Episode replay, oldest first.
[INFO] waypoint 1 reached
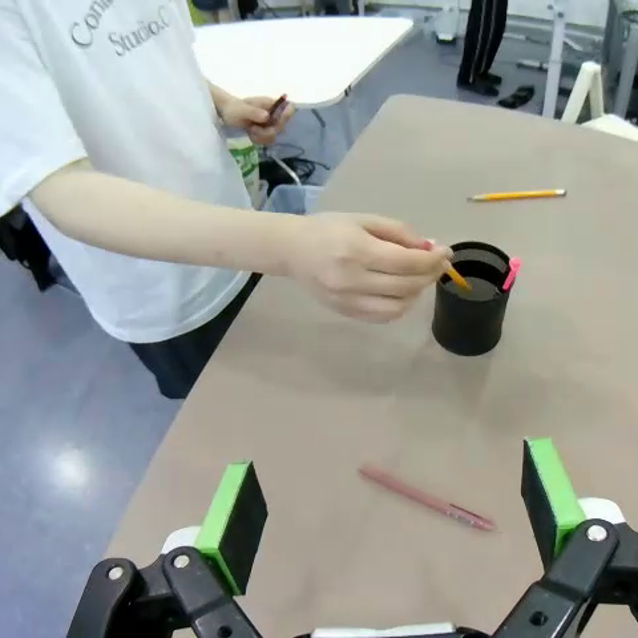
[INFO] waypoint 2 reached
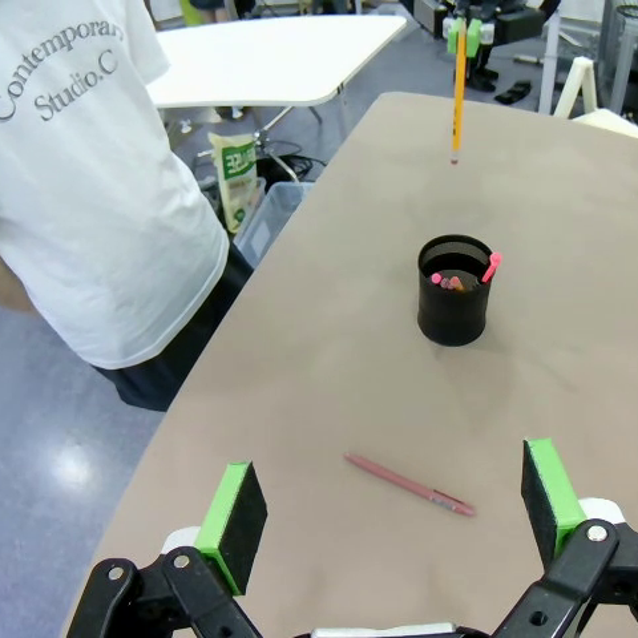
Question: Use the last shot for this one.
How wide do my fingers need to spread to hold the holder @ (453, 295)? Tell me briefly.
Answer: Around 7 centimetres across.

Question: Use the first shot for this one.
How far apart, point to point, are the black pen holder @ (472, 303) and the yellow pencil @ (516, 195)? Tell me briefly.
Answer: Somewhere around 31 centimetres.

